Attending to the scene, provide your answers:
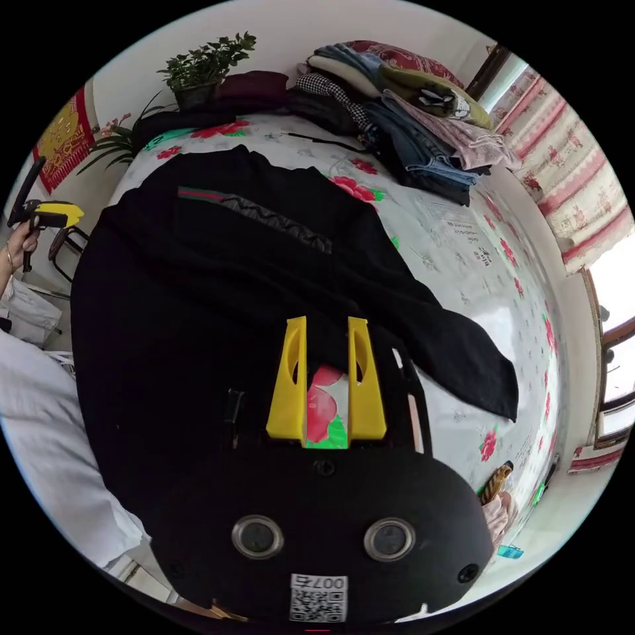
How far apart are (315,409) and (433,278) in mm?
315

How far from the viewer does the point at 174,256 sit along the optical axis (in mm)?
191

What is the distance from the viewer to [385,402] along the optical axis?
0.068m

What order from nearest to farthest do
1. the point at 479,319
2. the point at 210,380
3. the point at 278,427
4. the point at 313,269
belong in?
the point at 278,427
the point at 210,380
the point at 313,269
the point at 479,319

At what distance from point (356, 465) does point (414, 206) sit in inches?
20.70

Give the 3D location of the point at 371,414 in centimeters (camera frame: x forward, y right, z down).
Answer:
(6.3, 2.0, 3.4)

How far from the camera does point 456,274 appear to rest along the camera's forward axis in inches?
13.38

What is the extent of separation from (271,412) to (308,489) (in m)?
0.033

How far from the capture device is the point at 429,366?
0.784 ft

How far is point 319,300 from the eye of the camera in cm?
22.5

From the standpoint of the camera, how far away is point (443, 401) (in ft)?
0.817

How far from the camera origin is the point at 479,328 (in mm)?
274

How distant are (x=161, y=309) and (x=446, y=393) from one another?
1.423 feet

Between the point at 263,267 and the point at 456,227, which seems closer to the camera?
the point at 263,267

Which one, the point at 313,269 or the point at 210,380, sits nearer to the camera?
the point at 210,380

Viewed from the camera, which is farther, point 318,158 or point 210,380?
point 318,158

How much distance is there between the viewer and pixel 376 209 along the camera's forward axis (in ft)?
1.091

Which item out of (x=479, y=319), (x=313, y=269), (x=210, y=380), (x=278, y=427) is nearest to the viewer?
(x=278, y=427)

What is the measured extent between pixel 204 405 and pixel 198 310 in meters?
0.109

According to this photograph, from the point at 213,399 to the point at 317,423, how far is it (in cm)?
12.1

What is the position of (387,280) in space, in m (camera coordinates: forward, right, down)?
(0.251, 0.098, -0.063)

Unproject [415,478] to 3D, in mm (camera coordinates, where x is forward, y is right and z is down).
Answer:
(39, 28, 45)

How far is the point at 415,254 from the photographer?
0.319m
